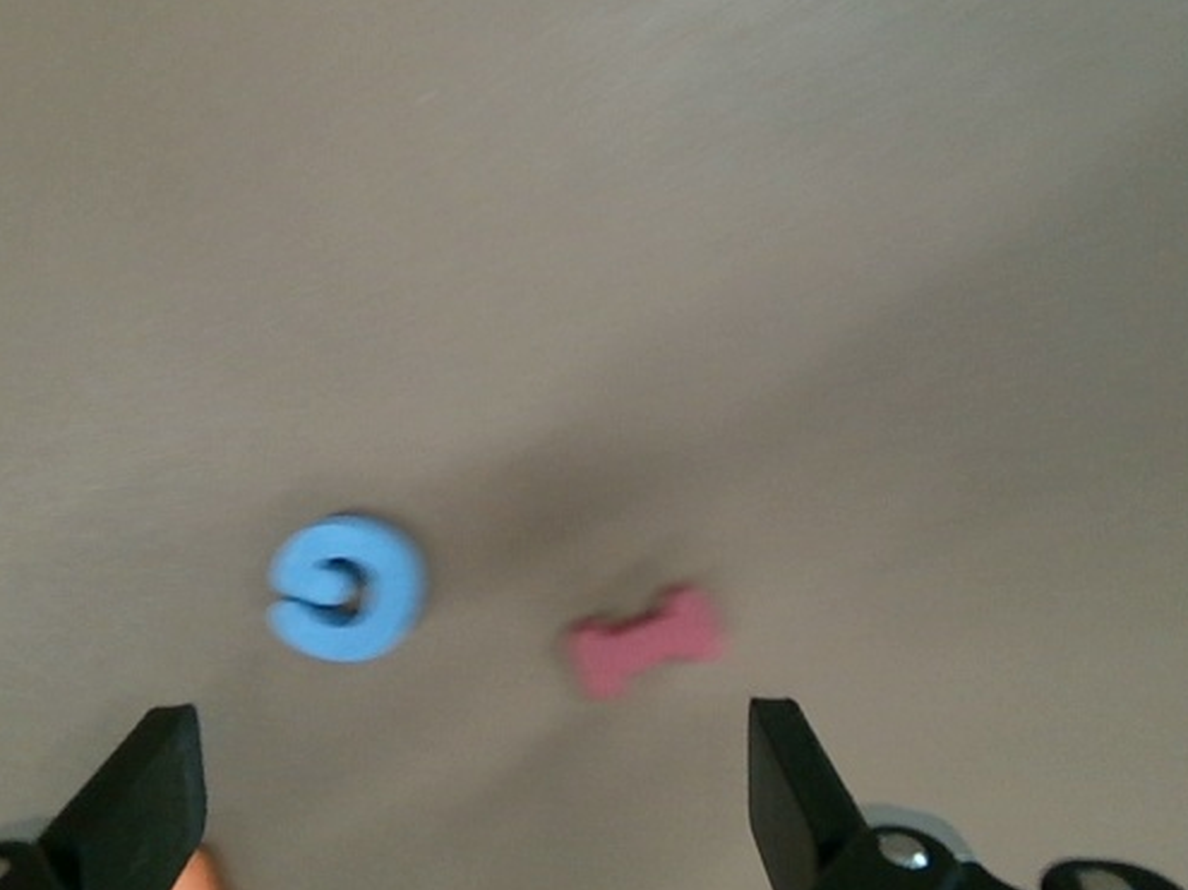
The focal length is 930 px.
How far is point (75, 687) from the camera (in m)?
0.22
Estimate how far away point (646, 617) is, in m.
0.21
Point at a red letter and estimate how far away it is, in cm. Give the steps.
Pixel: (644, 644)
Opposite edges: (574, 667), (714, 616)
Apparent size = sqrt((714 - 574)^2 + (667 - 616)^2) = 149 px
Real size: about 3.3 cm
Distance = focal length * real size / apparent size = 930 * 3.3 / 149 = 20.6 cm
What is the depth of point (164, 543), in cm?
21.3
